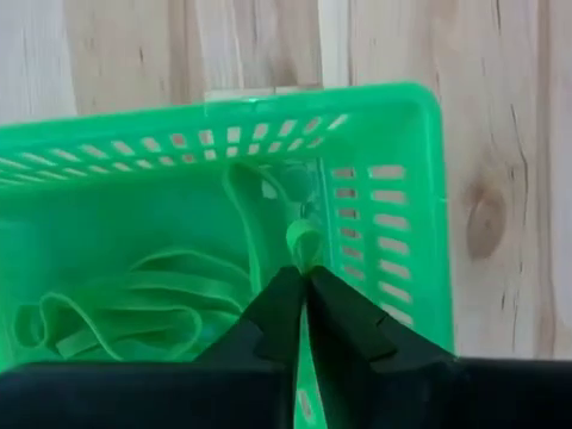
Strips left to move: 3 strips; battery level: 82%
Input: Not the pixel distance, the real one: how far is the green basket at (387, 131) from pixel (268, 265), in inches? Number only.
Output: 2.6
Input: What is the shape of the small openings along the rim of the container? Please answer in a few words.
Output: Small, roughly rectangular slots
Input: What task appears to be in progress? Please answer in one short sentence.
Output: The gripper appears to be handling a flat green strip at the basket, either picking it up or placing it inside.
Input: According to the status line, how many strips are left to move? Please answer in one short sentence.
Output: There are 3 strips left to move.
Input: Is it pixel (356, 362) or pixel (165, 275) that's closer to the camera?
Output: pixel (356, 362)
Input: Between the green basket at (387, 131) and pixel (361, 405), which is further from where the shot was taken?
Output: green basket at (387, 131)
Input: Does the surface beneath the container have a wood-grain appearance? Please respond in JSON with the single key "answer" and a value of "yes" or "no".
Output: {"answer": "yes"}
